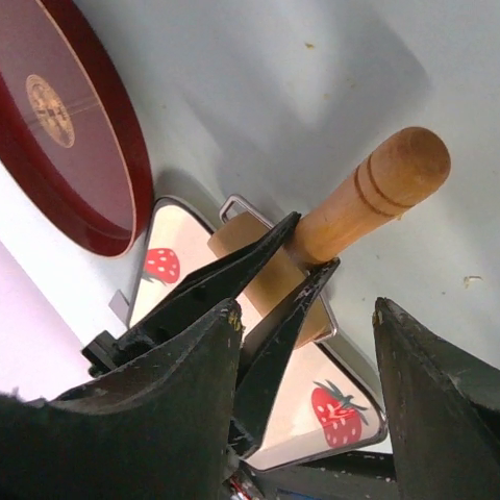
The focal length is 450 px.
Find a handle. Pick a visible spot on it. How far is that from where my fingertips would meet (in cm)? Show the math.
Where the fingertips would meet: pixel (307, 303), depth: about 14.9 cm
Handle: pixel (369, 189), depth: about 18.3 cm
Forward = object depth - fingertip depth = 18.3 - 14.9 = 3.4 cm
Right of the fingertips: about 2.5 cm
Down from the fingertips: about -4.3 cm
Total distance = sqrt(forward^2 + right^2 + down^2) = sqrt(3.4^2 + 2.5^2 + (-4.3)^2) = 6.0 cm
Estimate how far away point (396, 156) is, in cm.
16.8
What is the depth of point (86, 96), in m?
0.371
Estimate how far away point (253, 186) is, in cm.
30.6
